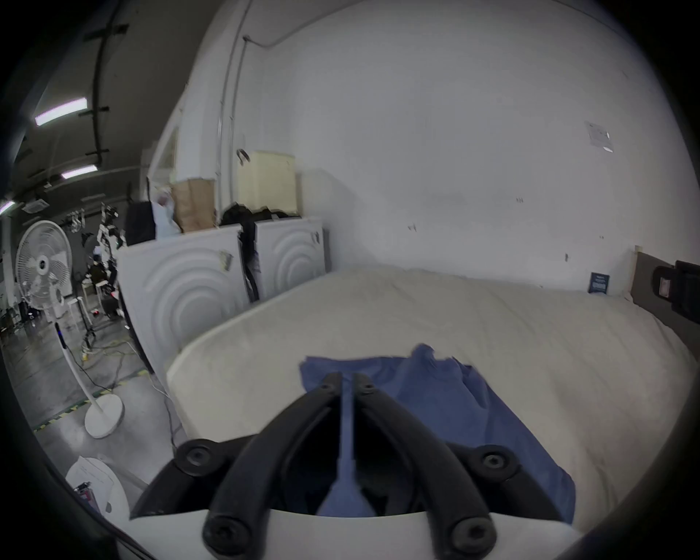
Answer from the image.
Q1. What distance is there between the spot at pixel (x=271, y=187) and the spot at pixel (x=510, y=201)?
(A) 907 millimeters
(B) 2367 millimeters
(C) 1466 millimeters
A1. (C)

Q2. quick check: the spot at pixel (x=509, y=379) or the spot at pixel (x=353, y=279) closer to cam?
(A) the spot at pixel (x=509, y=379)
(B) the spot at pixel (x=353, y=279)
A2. (A)

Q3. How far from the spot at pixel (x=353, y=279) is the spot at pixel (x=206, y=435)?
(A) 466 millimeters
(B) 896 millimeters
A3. (B)

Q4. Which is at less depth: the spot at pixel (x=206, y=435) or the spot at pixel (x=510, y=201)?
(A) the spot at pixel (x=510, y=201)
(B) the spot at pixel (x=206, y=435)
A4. (B)

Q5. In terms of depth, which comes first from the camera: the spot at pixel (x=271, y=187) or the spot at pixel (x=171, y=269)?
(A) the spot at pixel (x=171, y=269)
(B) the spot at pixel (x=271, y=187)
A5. (A)

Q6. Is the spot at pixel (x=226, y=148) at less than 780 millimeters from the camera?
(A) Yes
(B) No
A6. (B)

